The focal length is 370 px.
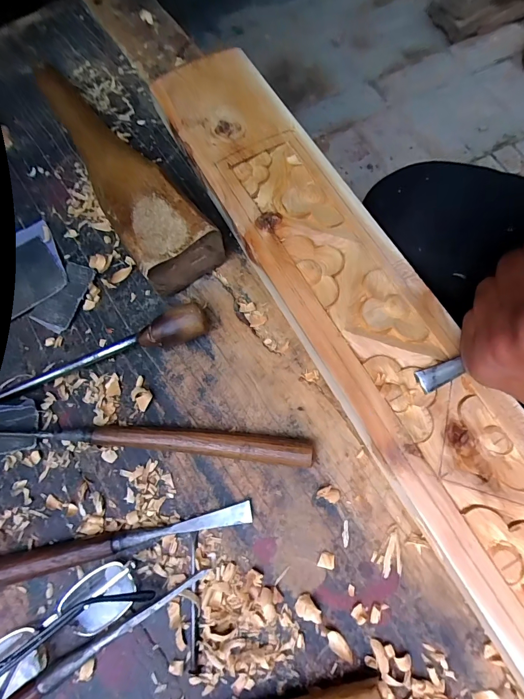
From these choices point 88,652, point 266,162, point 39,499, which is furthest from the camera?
point 266,162

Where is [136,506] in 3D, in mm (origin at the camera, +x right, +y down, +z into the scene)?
(-89, 111, 264)

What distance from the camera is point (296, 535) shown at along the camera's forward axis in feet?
0.83

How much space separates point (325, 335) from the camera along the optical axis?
266 mm

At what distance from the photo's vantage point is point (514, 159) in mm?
905

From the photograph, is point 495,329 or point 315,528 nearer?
point 495,329

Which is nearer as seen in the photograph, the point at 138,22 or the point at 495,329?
the point at 495,329

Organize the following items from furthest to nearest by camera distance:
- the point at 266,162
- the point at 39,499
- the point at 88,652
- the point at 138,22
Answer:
the point at 138,22
the point at 266,162
the point at 39,499
the point at 88,652

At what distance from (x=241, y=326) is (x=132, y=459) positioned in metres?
0.13

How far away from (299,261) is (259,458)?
14.8 cm

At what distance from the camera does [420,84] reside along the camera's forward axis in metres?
0.99

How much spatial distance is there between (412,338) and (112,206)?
24.7cm

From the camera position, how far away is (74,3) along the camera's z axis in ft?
1.44

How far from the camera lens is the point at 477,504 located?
0.23m

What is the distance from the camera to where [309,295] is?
276 millimetres

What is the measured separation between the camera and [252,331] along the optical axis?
299 mm

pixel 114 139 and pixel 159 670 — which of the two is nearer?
pixel 159 670

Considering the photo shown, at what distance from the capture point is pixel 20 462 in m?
0.28

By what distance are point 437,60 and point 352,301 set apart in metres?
1.11

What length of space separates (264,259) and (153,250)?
0.08 meters

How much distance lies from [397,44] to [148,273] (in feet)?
3.79

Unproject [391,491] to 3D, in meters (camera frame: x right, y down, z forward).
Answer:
(0.089, 0.097, 0.257)

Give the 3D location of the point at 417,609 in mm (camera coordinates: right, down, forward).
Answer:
(99, 164, 237)
